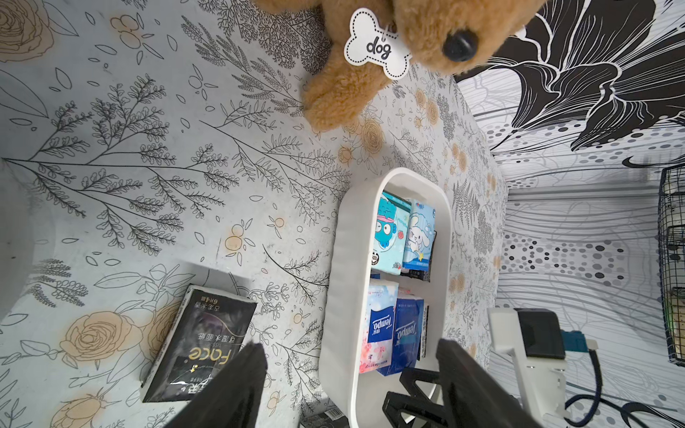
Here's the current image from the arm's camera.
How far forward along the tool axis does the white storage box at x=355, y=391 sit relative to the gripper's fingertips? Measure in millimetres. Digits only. 55
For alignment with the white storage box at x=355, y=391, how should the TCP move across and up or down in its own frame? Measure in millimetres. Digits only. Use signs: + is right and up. [7, -124]
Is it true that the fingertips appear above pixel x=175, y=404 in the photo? yes
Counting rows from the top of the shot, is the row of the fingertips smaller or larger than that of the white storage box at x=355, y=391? smaller
